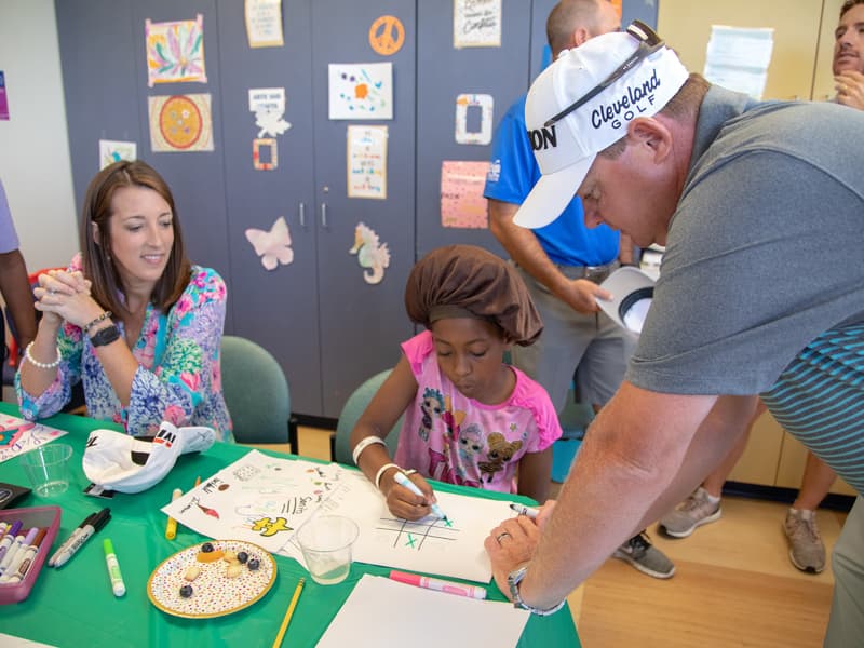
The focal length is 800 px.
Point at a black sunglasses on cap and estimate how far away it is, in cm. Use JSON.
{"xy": [622, 69], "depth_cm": 87.3}
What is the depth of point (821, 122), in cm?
73.5
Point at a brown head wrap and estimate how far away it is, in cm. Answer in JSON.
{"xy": [472, 292], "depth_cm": 131.8}
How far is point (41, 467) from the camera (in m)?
1.206
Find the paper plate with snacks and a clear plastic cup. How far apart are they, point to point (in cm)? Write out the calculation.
Paper plate with snacks: at (212, 579), depth ≈ 96.9 cm
Clear plastic cup: at (327, 547), depth ≈ 102.1 cm
Gap in the image plane ≈ 13.6 cm
Depth gap = 102.1 − 96.9 = 5.2 cm
Straight-line distance = √(gap in the image plane² + depth gap²) = √(13.6² + 5.2²) = 14.6 cm
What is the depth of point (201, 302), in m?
1.532
